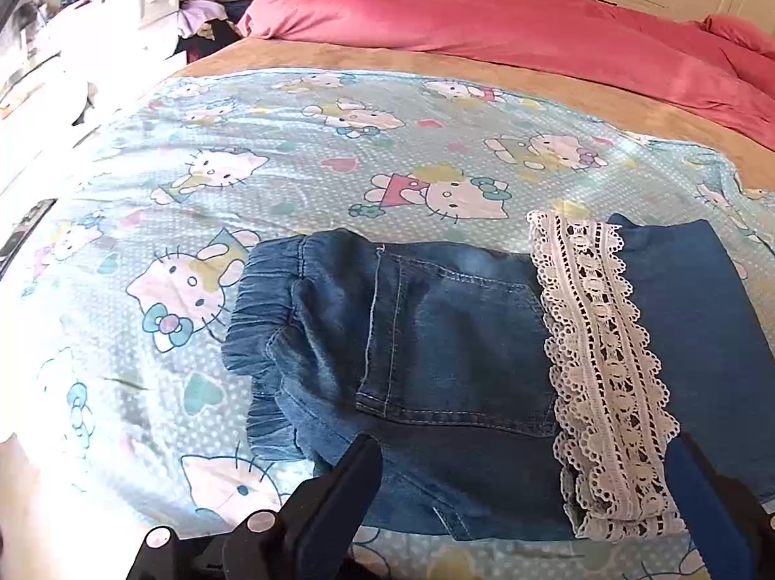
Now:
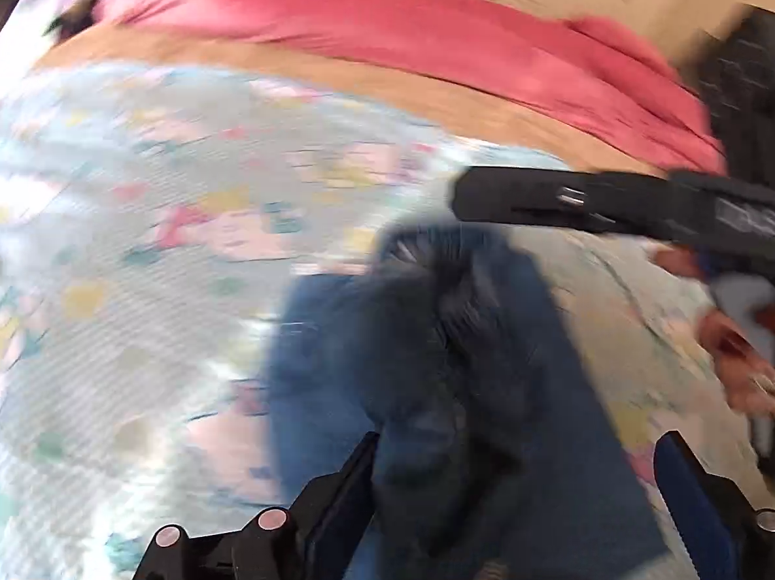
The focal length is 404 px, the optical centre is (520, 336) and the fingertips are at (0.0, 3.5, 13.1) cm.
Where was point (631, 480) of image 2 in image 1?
out of view
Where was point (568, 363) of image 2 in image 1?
[743, 314]
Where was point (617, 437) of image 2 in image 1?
out of view
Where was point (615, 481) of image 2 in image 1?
out of view
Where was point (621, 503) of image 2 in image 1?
out of view
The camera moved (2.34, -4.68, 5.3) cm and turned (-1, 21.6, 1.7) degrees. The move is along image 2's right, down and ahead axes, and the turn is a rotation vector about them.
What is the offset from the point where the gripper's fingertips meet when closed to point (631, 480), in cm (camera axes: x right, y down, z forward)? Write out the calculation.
Same point in image 1: out of view, so can't triangulate
Depth by eye ≈ 23.9 cm
Right of the camera ≈ 7.1 cm
Down from the camera ≈ 9.2 cm
From the fingertips = (right, down, depth) - fingertips = (7.1, 9.2, 23.9) - (0.0, 3.5, 13.1) = (7.1, 5.7, 10.8) cm
If I closed now, would that point be between the fingertips? no
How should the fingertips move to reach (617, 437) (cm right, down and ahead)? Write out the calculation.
Same point in image 1: out of view, so can't triangulate
Depth by eye ≈ 25.9 cm
Right of the camera ≈ 6.5 cm
Down from the camera ≈ 6.8 cm
From the fingertips = (right, down, depth) - fingertips = (6.5, 6.8, 25.9) - (0.0, 3.5, 13.1) = (6.5, 3.3, 12.8) cm
If I closed now, would that point be between the fingertips? no
